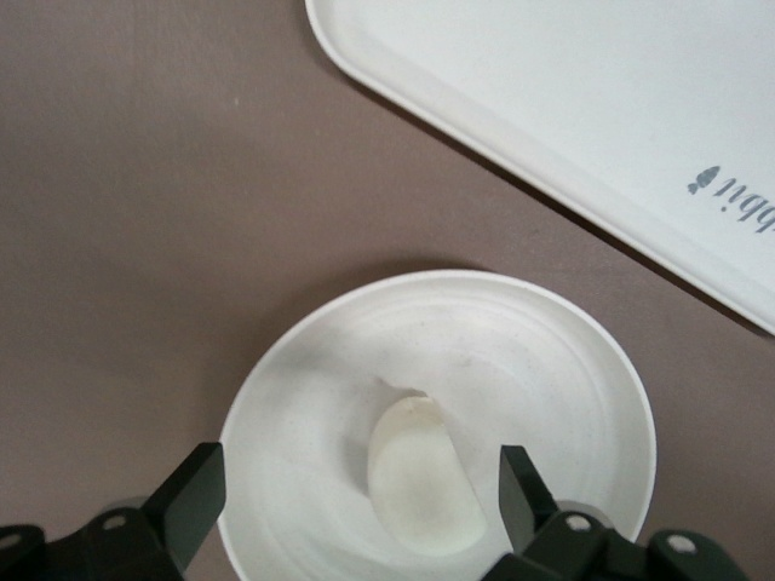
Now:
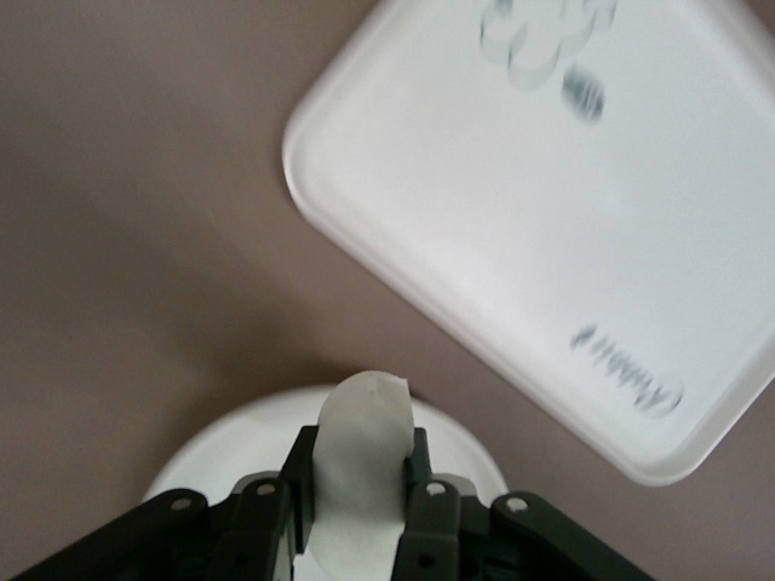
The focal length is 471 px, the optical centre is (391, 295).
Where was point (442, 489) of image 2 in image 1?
on the gripper
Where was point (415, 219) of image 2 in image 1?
[476, 60]
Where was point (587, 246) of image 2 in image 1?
[697, 61]
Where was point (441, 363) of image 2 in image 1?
[530, 239]
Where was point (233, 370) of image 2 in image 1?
[291, 279]
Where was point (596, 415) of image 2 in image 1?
[729, 279]
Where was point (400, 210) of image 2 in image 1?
[455, 51]
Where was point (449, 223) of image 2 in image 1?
[518, 59]
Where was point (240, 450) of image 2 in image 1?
[314, 365]
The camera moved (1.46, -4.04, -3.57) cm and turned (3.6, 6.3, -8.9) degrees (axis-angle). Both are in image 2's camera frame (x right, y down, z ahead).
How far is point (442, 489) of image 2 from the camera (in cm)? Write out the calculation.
Match in image 1: it moves with the camera, so can't triangulate
Depth by eye ≈ 11.8 cm
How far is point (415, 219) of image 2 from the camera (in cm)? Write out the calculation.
Match in image 1: (476, 60)
Lens distortion: small
Corrected for the turn = (476, 60) rotated by (-3.6, -6.3, 8.9) degrees = (453, 111)
Shift in y = 111 − 219 = -108 px
Pixels from centre = 111 − 295 = -184 px
Depth = (focal length × move down − pixels from centre × move ahead) ÷ shift = (471 × (-4.04) − (-184) × (-3.57)) ÷ (-108) = (-1902.84 − 656.88) ÷ (-108) = -2559.72 ÷ (-108) = 23.7 cm
